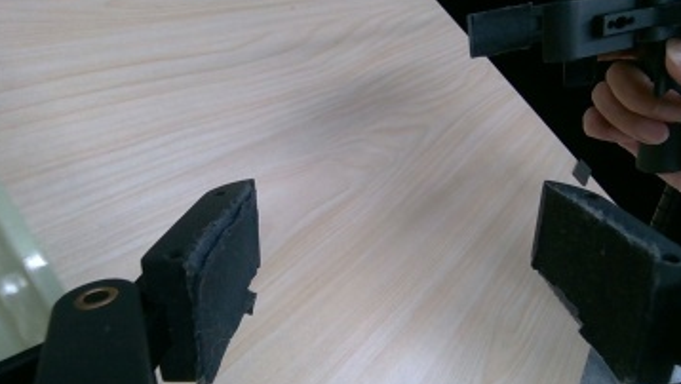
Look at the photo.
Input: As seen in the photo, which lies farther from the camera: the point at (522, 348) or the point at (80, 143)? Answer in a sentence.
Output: The point at (522, 348) is the farther one.
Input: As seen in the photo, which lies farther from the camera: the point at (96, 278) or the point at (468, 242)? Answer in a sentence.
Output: The point at (468, 242) is the farther one.
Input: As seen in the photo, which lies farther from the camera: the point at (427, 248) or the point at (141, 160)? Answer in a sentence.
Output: The point at (427, 248) is the farther one.
